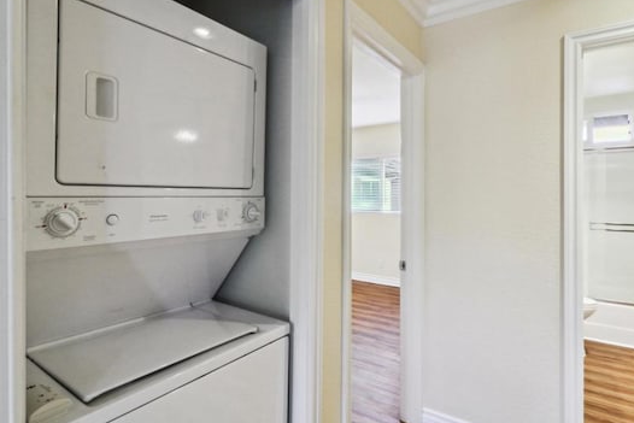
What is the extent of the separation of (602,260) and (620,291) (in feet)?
1.13

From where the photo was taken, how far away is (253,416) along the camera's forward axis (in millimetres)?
1013

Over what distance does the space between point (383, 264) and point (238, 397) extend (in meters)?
4.81

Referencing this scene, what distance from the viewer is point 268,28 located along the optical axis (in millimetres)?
1251

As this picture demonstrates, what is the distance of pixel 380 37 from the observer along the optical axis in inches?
64.0

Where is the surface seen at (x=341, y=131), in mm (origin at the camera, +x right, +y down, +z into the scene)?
(98, -306, 1358)

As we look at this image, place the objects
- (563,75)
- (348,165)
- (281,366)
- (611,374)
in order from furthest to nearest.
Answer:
(611,374) > (563,75) > (348,165) > (281,366)

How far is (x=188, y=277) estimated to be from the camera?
121 cm

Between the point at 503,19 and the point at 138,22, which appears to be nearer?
the point at 138,22

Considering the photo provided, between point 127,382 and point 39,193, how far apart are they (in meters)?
0.42

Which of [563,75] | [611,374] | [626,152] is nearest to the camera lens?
[563,75]

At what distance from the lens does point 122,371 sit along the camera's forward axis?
816 millimetres

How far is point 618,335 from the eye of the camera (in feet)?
10.8

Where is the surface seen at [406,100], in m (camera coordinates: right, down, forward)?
(0.54, -0.66, 2.09)

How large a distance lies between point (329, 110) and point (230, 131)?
393mm

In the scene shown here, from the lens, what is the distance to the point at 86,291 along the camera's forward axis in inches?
37.9

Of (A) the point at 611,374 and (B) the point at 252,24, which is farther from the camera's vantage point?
(A) the point at 611,374

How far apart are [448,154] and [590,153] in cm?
292

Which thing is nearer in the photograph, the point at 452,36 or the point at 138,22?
the point at 138,22

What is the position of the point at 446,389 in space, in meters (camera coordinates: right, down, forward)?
(0.76, 1.05, 2.05)

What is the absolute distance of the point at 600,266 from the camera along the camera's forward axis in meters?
3.76

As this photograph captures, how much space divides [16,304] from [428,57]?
216cm

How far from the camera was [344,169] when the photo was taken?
137 centimetres
